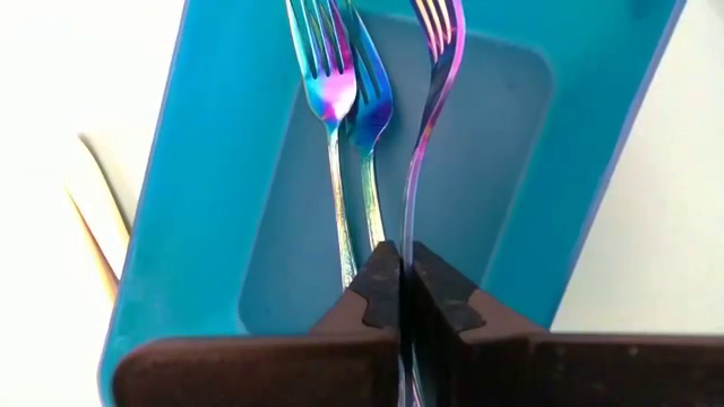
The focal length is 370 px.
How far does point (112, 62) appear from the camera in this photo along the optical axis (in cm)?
20.7

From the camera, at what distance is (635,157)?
140 millimetres

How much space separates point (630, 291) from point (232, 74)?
0.17m

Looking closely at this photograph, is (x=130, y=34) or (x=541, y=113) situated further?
(x=130, y=34)

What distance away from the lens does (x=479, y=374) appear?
0.05m

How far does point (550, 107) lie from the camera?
0.15m

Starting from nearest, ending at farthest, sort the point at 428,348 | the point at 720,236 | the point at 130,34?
the point at 428,348
the point at 720,236
the point at 130,34

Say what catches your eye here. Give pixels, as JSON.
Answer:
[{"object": "iridescent fork", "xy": [420, 146]}]

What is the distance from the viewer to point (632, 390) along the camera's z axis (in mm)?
35

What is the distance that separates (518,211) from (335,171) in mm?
80

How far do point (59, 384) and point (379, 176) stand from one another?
0.792 ft

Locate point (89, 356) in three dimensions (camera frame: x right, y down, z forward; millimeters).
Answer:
(-162, 94, 220)

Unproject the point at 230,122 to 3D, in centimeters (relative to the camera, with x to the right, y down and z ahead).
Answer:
(-5.0, -3.1, 14.3)

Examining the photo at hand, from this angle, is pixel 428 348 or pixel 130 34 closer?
pixel 428 348

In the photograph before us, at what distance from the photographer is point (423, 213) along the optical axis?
0.528 ft

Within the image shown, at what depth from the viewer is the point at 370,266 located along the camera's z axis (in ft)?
0.28

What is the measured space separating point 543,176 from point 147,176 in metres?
0.14

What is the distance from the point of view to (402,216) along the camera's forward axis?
0.16m
